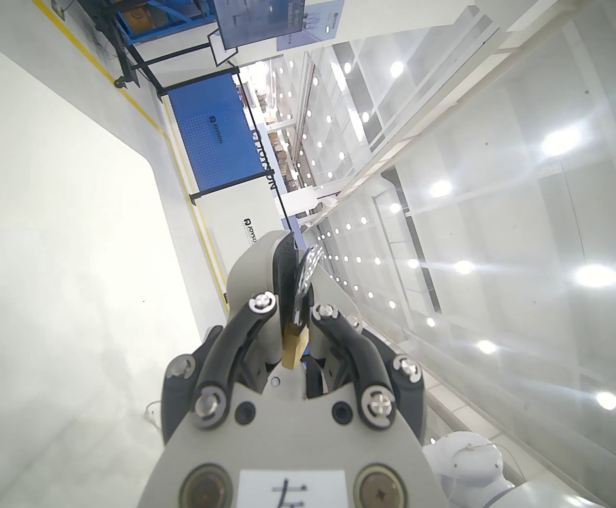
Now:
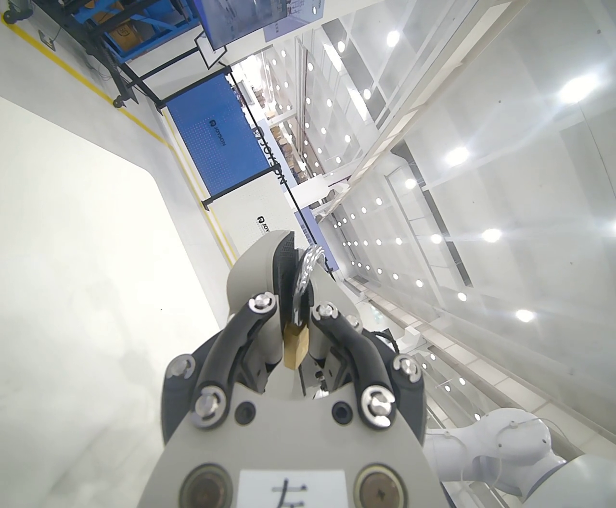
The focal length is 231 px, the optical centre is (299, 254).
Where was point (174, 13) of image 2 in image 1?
[192, 6]
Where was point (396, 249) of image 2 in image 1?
[374, 269]
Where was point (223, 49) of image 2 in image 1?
[234, 50]
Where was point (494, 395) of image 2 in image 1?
[451, 421]
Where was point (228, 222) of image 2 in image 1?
[213, 219]
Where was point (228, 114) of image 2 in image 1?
[229, 113]
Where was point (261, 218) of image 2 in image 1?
[247, 220]
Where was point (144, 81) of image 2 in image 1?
[149, 66]
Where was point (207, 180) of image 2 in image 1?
[198, 175]
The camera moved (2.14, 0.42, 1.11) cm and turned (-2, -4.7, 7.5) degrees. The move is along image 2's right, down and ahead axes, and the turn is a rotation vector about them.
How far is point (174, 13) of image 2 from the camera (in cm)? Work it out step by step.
Same point in image 1: (192, 6)
Lens distortion: too large to triangulate
Depth by eye ≈ 213.9 cm
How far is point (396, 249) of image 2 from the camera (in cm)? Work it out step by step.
Same point in image 1: (374, 269)
Lens distortion: small
With the camera's turn undone = (374, 269) rotated by (2, 4.7, -7.5) degrees = (396, 250)
Disparity in y = 250 − 249 = 1 px, too small to triangulate
Depth by eye ≈ 664.6 cm
